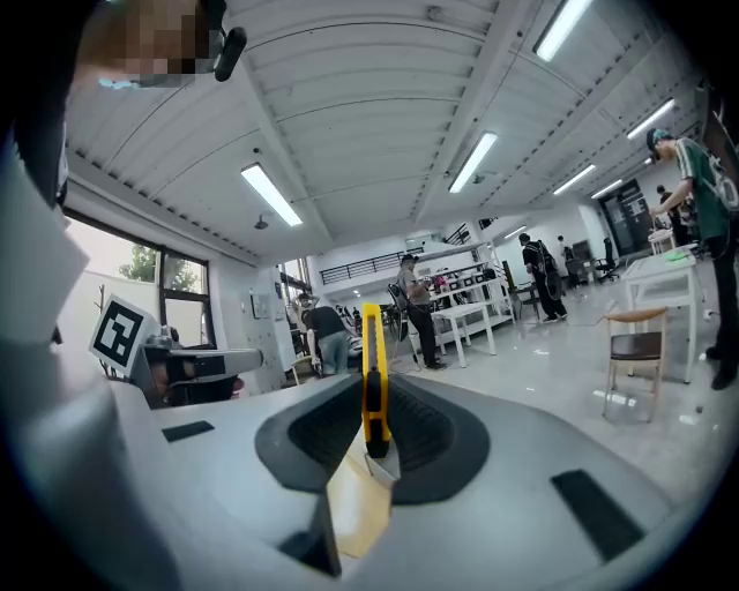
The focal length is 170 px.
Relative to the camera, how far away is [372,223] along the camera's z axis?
151.14 inches

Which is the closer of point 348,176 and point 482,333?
point 348,176

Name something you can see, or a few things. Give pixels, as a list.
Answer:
- knife [372,369]

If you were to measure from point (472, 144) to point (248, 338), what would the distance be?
15.127 ft

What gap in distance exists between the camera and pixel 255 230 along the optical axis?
283.1 cm

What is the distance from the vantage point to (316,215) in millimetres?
2627

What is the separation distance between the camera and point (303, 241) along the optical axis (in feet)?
12.783

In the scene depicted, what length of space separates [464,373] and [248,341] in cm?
331.5

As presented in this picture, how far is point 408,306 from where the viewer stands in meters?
2.476

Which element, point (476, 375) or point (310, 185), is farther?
point (310, 185)

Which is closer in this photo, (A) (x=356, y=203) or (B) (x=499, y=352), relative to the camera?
(B) (x=499, y=352)

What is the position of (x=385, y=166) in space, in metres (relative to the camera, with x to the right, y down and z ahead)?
(0.173, -1.786, 2.173)

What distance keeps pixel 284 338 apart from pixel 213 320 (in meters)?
1.620

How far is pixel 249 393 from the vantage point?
2303 mm

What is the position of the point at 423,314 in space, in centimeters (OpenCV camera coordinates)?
(70.5, 31.3, 238.5)

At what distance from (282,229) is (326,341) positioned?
2.417 metres

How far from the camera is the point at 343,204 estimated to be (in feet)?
9.448

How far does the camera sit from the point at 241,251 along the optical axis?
326.4cm
